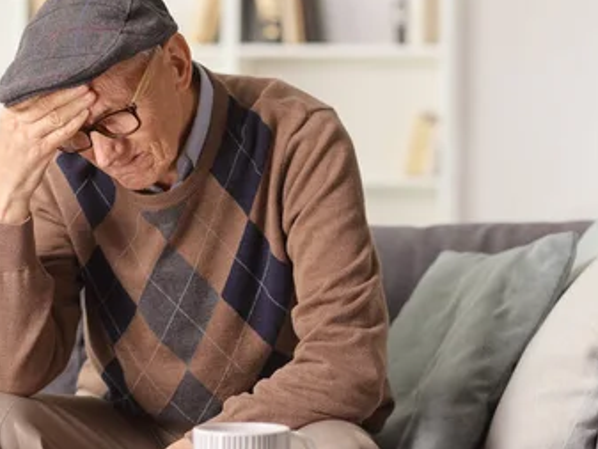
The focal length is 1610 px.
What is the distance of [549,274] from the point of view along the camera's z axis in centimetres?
235

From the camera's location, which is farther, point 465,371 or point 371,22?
point 371,22

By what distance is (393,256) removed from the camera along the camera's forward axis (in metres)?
2.64

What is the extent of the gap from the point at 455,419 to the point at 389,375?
0.18 metres

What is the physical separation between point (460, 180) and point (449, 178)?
11 centimetres

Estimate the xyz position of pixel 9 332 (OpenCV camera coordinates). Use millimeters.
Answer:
(-362, 136, 2021)

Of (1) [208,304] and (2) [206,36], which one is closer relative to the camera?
(1) [208,304]

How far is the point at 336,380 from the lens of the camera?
74.9 inches

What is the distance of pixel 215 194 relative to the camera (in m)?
2.07

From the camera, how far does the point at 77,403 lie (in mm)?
2129

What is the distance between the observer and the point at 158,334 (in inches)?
82.5

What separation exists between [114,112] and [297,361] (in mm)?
370

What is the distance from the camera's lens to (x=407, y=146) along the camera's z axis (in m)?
5.32

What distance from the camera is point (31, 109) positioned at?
1912 millimetres

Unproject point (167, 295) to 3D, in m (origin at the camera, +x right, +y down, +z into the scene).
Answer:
(-0.17, 0.09, 2.08)

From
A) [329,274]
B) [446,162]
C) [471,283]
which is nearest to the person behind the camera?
[329,274]

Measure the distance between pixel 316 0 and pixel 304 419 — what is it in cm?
352

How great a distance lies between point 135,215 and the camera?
2097mm

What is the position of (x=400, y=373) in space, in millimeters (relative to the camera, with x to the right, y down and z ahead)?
(148, 218, 2346)

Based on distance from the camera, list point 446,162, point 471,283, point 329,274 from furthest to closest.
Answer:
point 446,162 → point 471,283 → point 329,274

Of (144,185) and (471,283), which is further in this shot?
(471,283)

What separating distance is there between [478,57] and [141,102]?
346cm

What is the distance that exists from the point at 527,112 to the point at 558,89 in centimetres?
12
